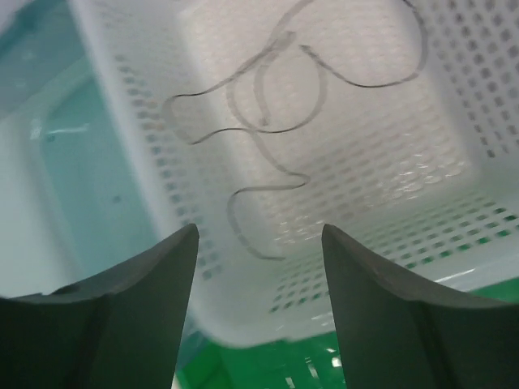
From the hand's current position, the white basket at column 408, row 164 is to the right.
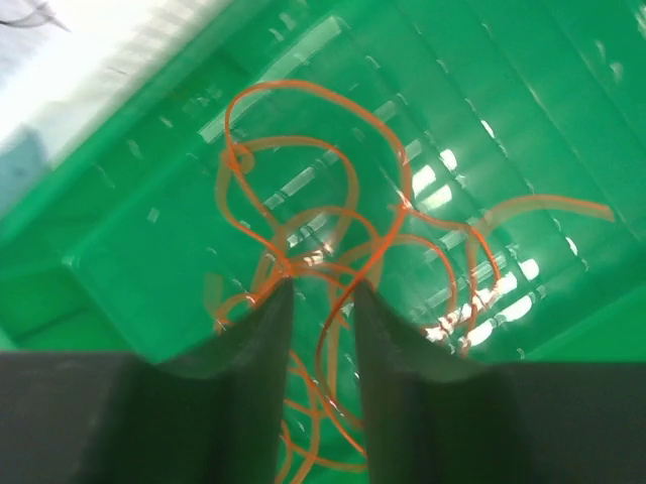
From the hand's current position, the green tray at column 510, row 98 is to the right.
